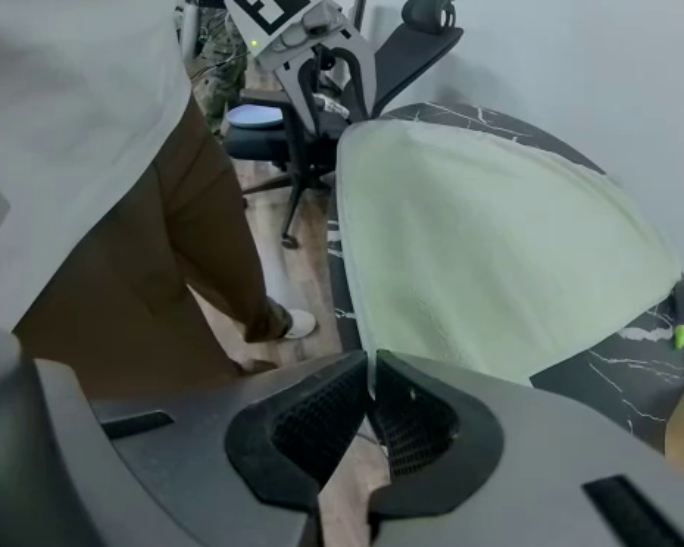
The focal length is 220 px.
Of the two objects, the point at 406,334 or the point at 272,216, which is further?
the point at 272,216

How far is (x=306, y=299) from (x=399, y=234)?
30.30 inches

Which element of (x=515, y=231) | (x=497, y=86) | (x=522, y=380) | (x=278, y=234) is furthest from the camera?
(x=278, y=234)

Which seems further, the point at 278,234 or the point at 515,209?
the point at 278,234

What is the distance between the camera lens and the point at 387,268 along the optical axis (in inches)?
5.51

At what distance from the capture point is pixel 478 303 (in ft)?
0.42

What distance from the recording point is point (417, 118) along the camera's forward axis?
27.2cm

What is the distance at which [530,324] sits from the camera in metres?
0.12

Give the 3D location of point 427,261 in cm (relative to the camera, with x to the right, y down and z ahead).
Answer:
(5.7, -0.8, 14.0)

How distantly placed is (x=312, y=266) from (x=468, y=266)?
0.84 meters

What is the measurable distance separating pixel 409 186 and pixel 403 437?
174 millimetres

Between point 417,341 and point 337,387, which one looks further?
point 417,341

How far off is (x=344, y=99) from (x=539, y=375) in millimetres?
1158

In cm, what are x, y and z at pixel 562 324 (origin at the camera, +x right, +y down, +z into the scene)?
(16.1, 4.4, 11.8)

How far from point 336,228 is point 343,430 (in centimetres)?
12.0

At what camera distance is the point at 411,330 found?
4.92 inches

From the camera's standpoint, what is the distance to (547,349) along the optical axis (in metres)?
0.11

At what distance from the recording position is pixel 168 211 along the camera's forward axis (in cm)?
22.4

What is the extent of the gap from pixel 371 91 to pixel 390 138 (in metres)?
0.07

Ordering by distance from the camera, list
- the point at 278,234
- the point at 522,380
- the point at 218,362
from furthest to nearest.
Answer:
the point at 278,234, the point at 218,362, the point at 522,380

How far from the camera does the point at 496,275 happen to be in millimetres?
133

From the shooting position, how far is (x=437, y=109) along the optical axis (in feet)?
1.02

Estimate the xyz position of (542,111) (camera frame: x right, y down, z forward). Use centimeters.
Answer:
(67.2, -54.1, 44.7)
